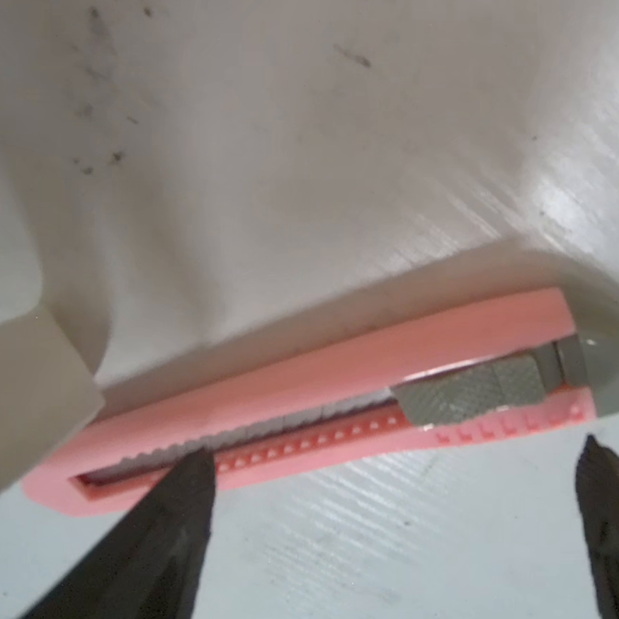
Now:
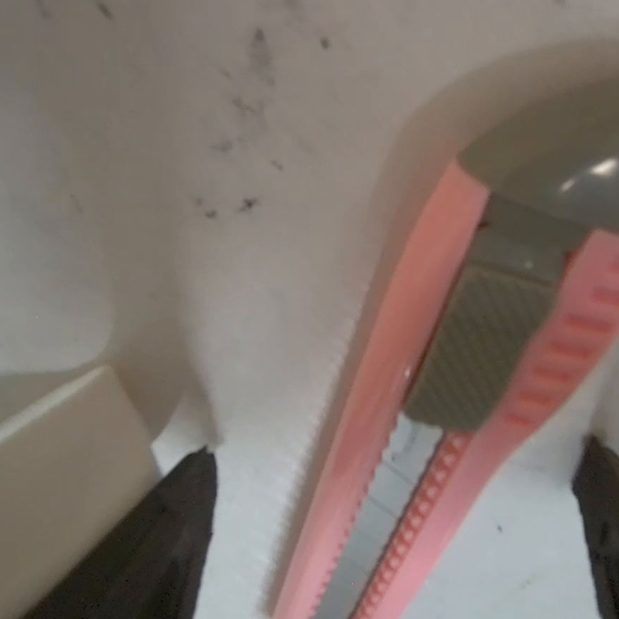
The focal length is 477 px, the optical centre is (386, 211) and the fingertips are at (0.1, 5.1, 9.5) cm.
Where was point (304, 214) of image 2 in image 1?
[164, 160]
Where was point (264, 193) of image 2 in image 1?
[127, 146]
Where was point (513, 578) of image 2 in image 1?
[414, 463]
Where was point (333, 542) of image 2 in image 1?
[241, 422]
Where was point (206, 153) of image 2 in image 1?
[72, 118]
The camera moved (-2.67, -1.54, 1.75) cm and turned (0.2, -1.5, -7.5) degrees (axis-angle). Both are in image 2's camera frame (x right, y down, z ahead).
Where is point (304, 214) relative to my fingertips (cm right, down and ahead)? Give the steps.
Same point in image 1: (164, 160)
Lens distortion: small
Without the rotation = (164, 160) rotated by (-0.2, 1.5, 7.5) degrees = (187, 135)
Disparity in x = 187 - 304 = -117 px
Pixels from centre = 187 - 386 = -199 px
Depth = (focal length × move right - pixels from centre × move ahead) / disparity = (477 × (-2.67) - (-199) × 1.75) / (-117) = (-1273.59 - (-348.25)) / (-117) = -925.34 / (-117) = 7.9 cm
Right of the camera = (x - centre x) × depth / focal length = (304 - 386) × 7.9 / 477 = -1.4 cm
Down from the camera = (y - centre y) × depth / focal length = (214 - 211) × 7.9 / 477 = 0.0 cm
From the fingertips = (right, down, depth) - fingertips = (-1.4, 0.0, 7.9) - (0.1, 5.1, 9.5) = (-1.5, -5.1, -1.6) cm
Between the fingers? no
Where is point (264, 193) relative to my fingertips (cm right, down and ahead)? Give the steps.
Same point in image 1: (127, 146)
Lens distortion: small
Without the rotation = (127, 146) rotated by (-0.2, 1.5, 7.5) degrees = (153, 117)
Disparity in x = 153 - 264 = -111 px
Pixels from centre = 153 - 386 = -233 px
Depth = (focal length × move right - pixels from centre × move ahead) / disparity = (477 × (-2.67) - (-233) × 1.75) / (-111) = (-1273.59 - (-407.75)) / (-111) = -865.84 / (-111) = 7.8 cm
Right of the camera = (x - centre x) × depth / focal length = (264 - 386) × 7.8 / 477 = -2.0 cm
Down from the camera = (y - centre y) × depth / focal length = (193 - 211) × 7.8 / 477 = -0.3 cm
From the fingertips = (right, down, depth) - fingertips = (-2.0, -0.3, 7.8) - (0.1, 5.1, 9.5) = (-2.1, -5.4, -1.7) cm
Between the fingers? no
